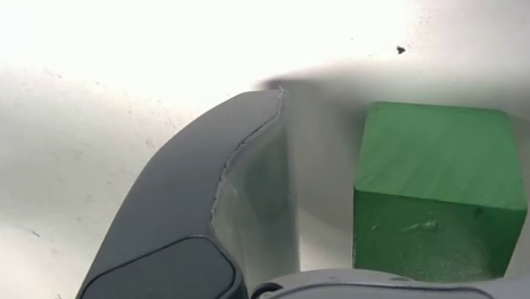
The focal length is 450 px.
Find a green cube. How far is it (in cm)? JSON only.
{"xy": [441, 187], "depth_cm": 10.6}
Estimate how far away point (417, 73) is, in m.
0.129
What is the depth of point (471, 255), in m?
0.109
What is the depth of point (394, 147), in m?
0.118
